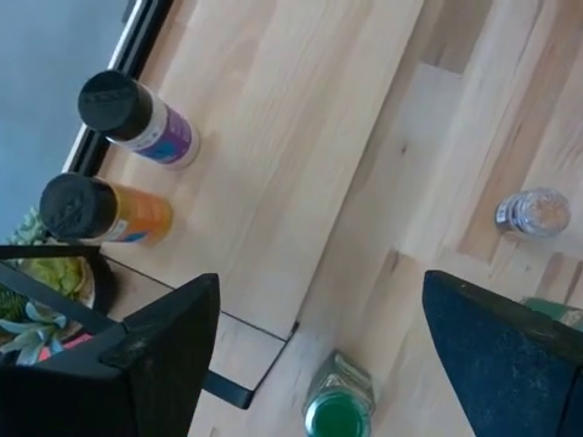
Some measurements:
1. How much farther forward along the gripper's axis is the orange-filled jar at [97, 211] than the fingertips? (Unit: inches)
The orange-filled jar at [97, 211]: 5.9 in.
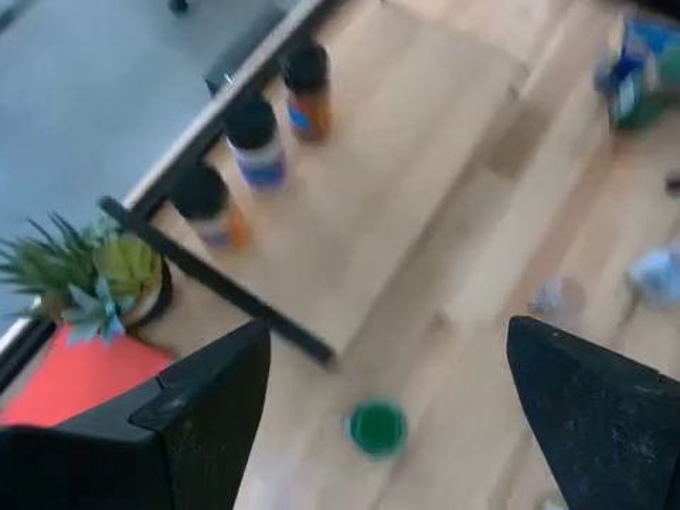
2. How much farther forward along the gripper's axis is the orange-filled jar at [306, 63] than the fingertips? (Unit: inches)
The orange-filled jar at [306, 63]: 13.2 in.
